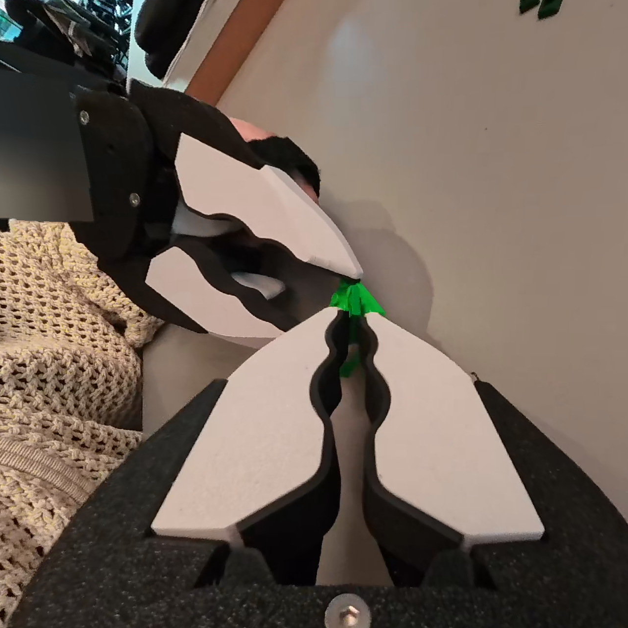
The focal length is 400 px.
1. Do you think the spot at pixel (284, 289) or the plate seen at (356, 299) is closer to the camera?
the plate seen at (356, 299)
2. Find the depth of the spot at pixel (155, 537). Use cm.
about 6.3 centimetres
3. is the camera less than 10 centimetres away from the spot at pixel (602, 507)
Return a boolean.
true
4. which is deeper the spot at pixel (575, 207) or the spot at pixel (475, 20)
the spot at pixel (475, 20)
